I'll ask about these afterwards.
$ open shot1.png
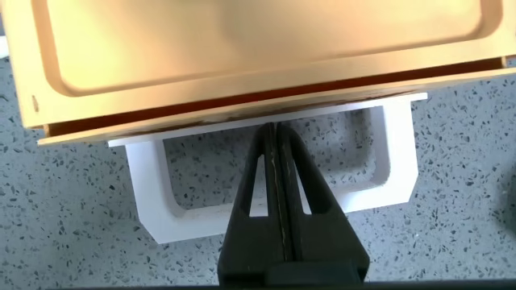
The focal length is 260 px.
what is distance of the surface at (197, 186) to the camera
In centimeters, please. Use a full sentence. The camera's distance to the surface at (197, 186) comes out to 17.3 cm.
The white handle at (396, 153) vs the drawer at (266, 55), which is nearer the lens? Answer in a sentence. In this photo, of the white handle at (396, 153) and the drawer at (266, 55), the one closer to the camera is the drawer.
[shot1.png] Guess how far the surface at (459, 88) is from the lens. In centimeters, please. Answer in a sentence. Relative to the camera, the surface at (459, 88) sits at a depth of 17.9 cm.
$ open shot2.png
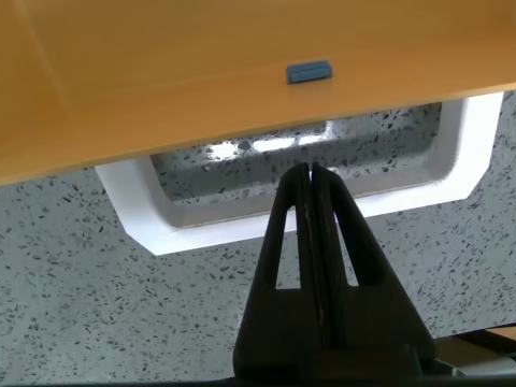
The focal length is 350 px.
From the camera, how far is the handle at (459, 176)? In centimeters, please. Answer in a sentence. Measured from the camera, the handle at (459, 176) is 13.4 cm away.
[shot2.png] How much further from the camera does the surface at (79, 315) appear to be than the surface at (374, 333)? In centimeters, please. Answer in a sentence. The camera's distance to the surface at (79, 315) is greater than its distance to the surface at (374, 333) by 13.4 cm.
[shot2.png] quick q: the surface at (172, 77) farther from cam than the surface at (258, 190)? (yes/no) no
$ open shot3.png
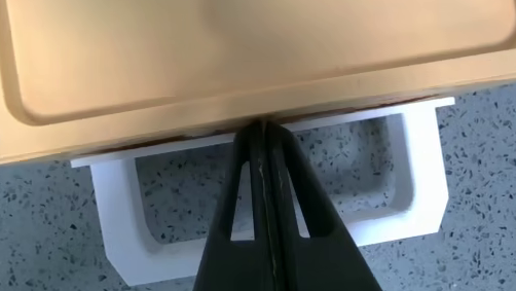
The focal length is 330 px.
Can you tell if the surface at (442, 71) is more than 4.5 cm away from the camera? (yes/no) yes
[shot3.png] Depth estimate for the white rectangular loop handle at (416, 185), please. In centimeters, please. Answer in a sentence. By my estimate, the white rectangular loop handle at (416, 185) is 14.4 cm from the camera.
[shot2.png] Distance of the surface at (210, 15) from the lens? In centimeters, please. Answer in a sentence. The z-distance from the camera to the surface at (210, 15) is 13.0 cm.
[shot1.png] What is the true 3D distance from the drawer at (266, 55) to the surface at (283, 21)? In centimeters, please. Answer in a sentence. The distance separating the drawer at (266, 55) and the surface at (283, 21) is roughly 1.5 cm.
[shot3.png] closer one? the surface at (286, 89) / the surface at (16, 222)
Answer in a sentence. Measured from the camera, the closer of the surface at (286, 89) and the surface at (16, 222) is the surface at (286, 89).
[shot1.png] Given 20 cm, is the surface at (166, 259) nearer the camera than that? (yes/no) yes
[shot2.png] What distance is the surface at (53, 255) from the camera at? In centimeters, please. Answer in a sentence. Seen from the camera, the surface at (53, 255) lies at a depth of 18.1 cm.
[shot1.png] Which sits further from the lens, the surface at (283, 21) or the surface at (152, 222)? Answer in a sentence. Between the surface at (152, 222) and the surface at (283, 21), the object deeper in the scene is the surface at (152, 222).
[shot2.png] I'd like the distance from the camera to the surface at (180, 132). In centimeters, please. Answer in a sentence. The surface at (180, 132) lies at roughly 9.4 cm from the camera.
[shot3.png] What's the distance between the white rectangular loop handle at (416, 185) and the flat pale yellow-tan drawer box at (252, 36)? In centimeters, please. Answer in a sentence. The Euclidean distance from the white rectangular loop handle at (416, 185) to the flat pale yellow-tan drawer box at (252, 36) measures 9.3 cm.
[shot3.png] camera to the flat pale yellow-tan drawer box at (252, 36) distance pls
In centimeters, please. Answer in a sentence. Along the camera's viewing axis, the flat pale yellow-tan drawer box at (252, 36) is 10.8 cm out.
